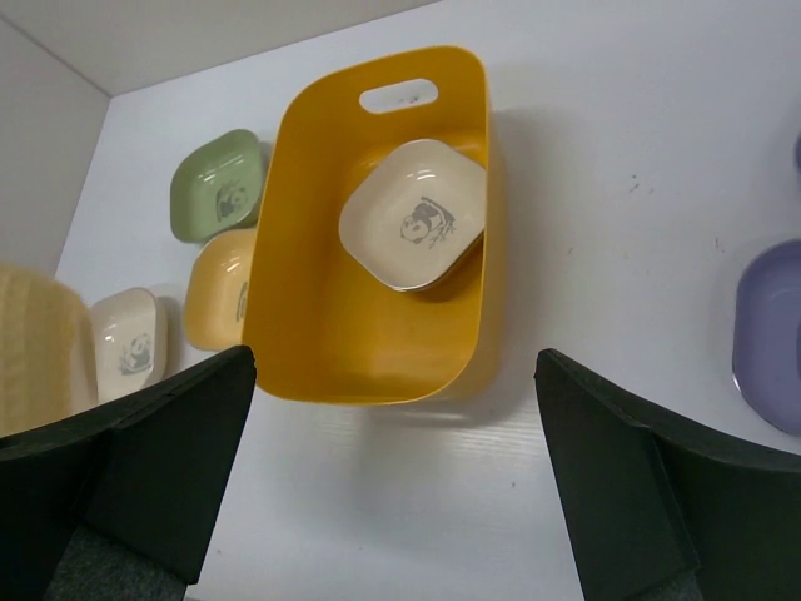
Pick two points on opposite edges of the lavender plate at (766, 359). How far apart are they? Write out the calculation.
Physical span ≈ 12.1 cm
Edges: (767, 252), (767, 420)
Span in pixels = 420 − 252 = 168 px
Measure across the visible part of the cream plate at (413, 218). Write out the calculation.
Physical span ≈ 14.3 cm
Edges: (366, 268), (467, 159)
Span in pixels = √((467 − 366)² + (268 − 159)²) = 149 px
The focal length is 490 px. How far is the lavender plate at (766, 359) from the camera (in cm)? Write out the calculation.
Depth = focal length × physical span / span in pixels = 490 × 12.1 / 168 = 35.3 cm
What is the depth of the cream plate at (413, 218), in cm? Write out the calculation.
Depth = focal length × physical span / span in pixels = 490 × 14.3 / 149 = 47.0 cm
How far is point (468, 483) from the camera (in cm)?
41.5
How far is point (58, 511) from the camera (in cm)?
6.8
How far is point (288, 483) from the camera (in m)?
0.480
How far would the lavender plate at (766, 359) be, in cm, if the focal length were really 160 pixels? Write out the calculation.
Depth = focal length × physical span / span in pixels = 160 × 12.1 / 168 = 11.5 cm
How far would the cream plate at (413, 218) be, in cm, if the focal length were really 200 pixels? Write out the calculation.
Depth = focal length × physical span / span in pixels = 200 × 14.3 / 149 = 19.2 cm
